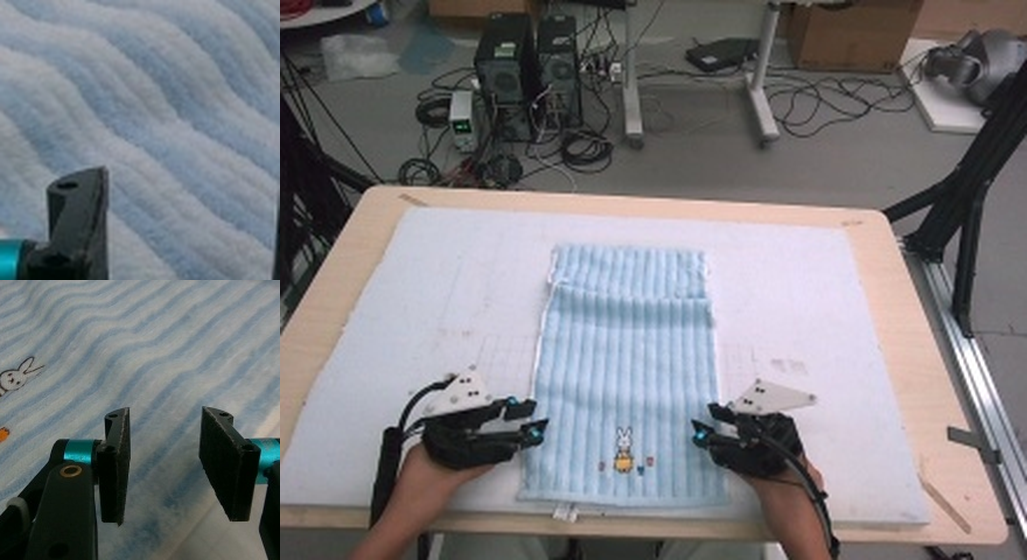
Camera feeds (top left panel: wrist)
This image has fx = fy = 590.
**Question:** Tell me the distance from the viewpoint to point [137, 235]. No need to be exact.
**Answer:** That's 13cm.

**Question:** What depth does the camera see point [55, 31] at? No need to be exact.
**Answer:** 18cm from the camera.

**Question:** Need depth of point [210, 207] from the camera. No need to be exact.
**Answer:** I'd estimate 14cm.

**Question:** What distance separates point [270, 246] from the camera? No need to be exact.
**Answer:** Depth: 14cm.

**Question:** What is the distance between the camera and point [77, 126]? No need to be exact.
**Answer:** I'd say 15cm.

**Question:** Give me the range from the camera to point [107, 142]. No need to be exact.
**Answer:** Around 15cm.

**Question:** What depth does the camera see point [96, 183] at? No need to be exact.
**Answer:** 9cm from the camera.

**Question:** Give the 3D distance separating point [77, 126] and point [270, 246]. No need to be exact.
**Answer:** Best guess: 6cm.

